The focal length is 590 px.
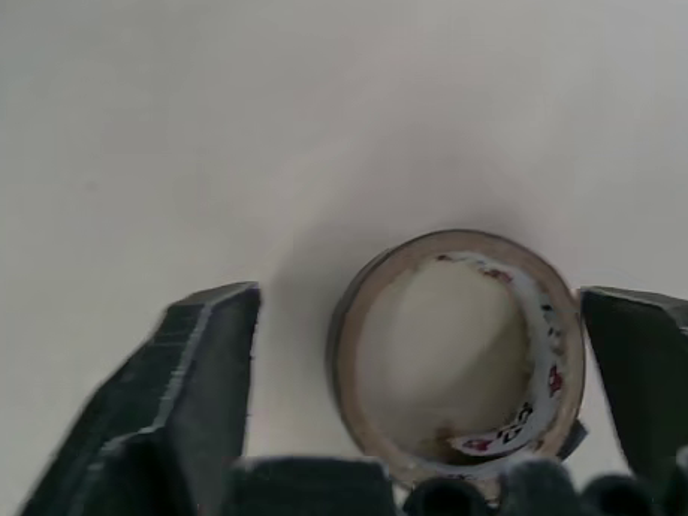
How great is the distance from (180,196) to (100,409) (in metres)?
0.058

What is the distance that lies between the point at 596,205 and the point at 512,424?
0.163ft

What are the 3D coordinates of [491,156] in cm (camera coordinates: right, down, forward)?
(3.1, -2.1, 12.2)

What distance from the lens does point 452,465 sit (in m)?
0.109

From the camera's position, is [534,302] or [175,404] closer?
[175,404]

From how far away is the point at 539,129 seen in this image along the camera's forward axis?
0.409 feet

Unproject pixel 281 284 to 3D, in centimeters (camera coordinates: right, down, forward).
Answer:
(-1.2, 0.5, 11.3)

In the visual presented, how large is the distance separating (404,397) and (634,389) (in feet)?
0.147

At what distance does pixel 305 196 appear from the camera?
4.58 inches

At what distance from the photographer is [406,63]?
123 mm

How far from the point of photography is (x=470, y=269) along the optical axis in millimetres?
118

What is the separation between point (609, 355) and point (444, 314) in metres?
0.034

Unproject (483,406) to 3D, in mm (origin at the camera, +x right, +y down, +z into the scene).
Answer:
(28, 30, 115)

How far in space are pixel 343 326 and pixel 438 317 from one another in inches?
0.90

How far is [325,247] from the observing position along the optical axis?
11.5cm

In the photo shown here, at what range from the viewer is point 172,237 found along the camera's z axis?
0.112 metres

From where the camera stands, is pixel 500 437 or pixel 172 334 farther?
pixel 500 437

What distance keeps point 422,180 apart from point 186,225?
0.047 meters

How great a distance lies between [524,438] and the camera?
4.32 inches

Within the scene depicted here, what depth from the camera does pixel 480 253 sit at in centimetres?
11.0

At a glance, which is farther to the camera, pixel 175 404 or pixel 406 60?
pixel 406 60
